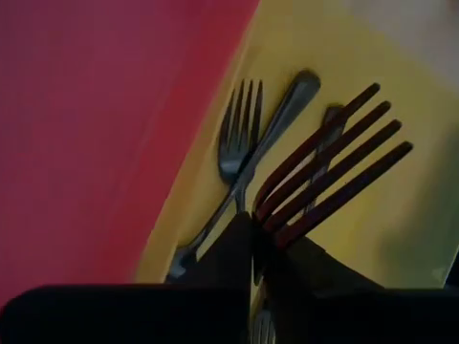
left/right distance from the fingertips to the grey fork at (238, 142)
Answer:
left 0.7 cm
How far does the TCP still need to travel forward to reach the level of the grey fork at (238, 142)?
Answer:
10.3 cm
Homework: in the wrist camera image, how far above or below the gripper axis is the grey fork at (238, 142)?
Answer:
up 0.5 cm
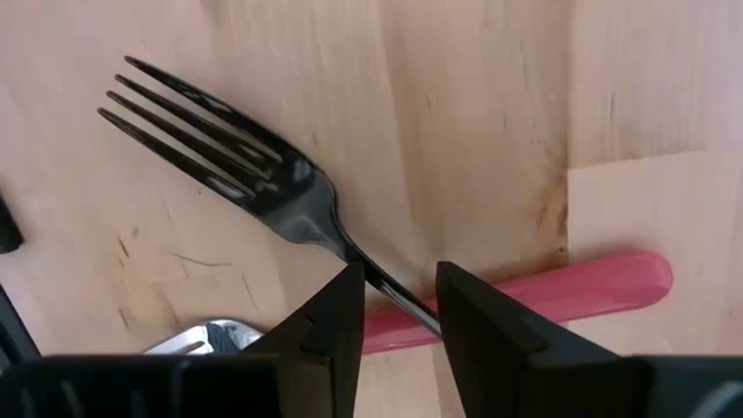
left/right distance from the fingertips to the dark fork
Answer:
left 3.7 cm
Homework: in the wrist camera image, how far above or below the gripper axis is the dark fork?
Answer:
up 2.6 cm
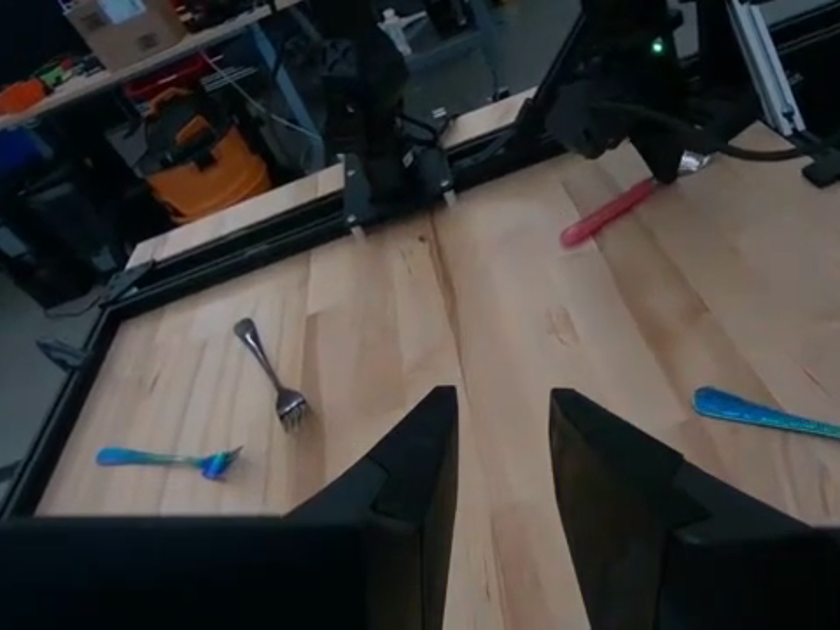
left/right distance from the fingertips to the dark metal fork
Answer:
left 15.0 cm
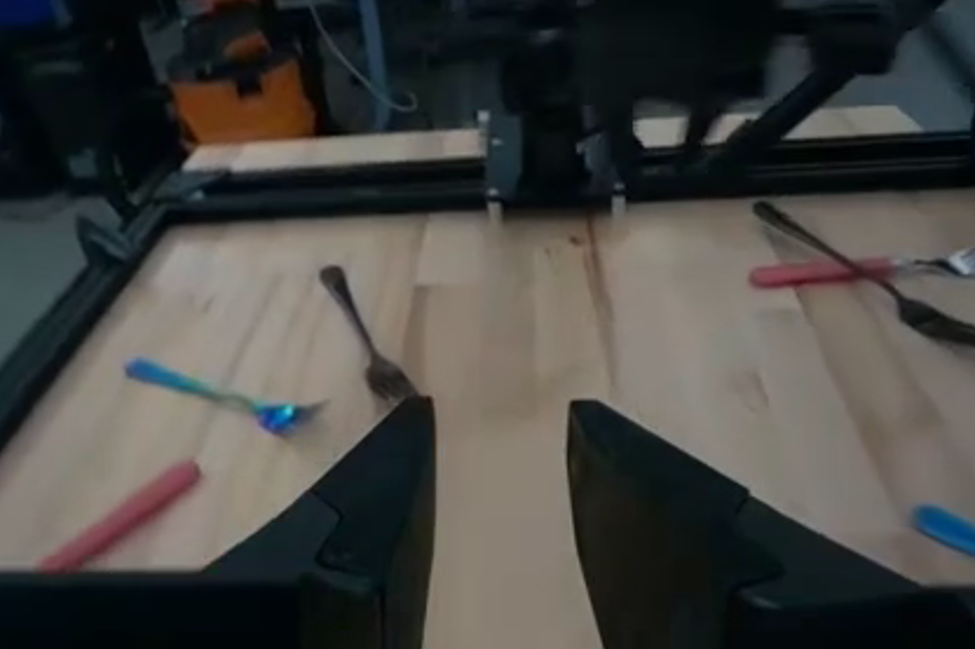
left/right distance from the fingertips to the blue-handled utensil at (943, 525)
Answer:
right 23.2 cm
